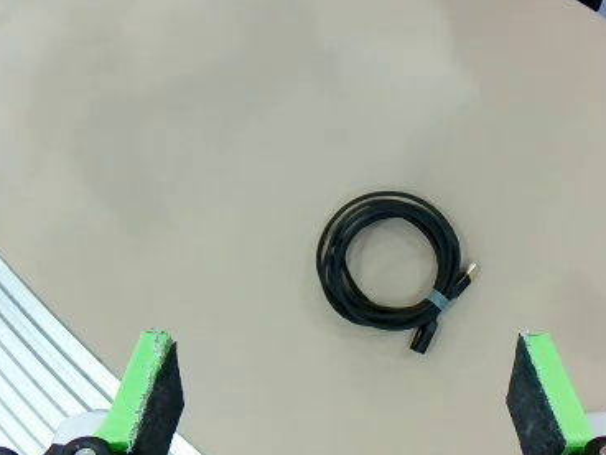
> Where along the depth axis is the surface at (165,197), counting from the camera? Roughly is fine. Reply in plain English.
Seen from the camera, the surface at (165,197) lies at a depth of 0.59 metres.
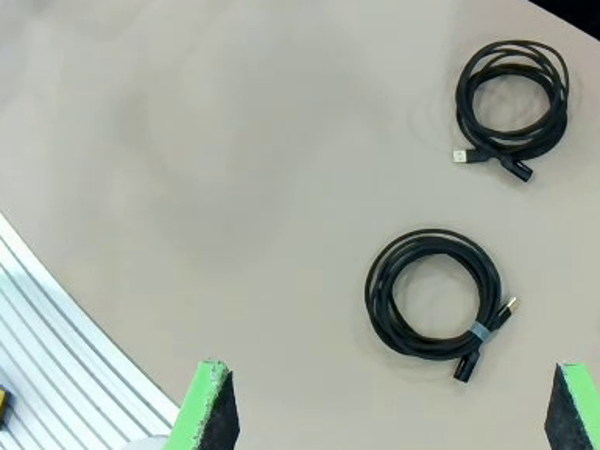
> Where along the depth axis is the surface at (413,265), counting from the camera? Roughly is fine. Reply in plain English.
Seen from the camera, the surface at (413,265) lies at a depth of 0.54 metres.
